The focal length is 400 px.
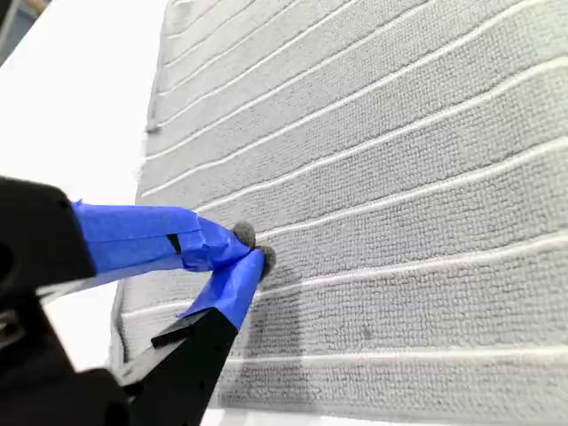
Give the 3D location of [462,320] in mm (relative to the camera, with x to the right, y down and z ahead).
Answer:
(51, 31, 117)

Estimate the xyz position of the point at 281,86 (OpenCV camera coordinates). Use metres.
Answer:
(-0.003, -0.064, 0.205)

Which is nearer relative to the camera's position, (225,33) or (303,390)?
(303,390)

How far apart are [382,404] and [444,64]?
4.70 inches

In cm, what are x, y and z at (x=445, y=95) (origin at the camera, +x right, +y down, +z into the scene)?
(5.7, -4.2, 14.4)

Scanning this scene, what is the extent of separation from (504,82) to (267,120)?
0.108 metres

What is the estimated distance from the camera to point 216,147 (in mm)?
224

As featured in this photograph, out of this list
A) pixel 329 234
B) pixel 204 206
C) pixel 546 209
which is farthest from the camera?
pixel 204 206

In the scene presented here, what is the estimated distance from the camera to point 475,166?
129 millimetres

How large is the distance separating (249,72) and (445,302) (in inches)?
6.53

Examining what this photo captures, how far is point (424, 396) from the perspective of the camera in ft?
0.382

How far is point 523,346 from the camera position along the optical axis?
105mm

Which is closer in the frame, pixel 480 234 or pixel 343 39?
pixel 480 234

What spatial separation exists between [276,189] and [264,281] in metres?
0.042

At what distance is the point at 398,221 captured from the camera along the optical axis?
13.9cm

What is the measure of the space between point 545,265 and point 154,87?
278 millimetres

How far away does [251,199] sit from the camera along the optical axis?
191 millimetres

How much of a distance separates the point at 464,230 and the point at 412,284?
0.023m

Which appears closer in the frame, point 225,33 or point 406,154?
point 406,154

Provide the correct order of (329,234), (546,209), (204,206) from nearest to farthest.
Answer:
1. (546,209)
2. (329,234)
3. (204,206)

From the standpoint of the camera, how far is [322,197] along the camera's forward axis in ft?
0.537

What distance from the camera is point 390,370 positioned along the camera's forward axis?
0.410ft

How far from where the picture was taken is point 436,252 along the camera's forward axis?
128 millimetres
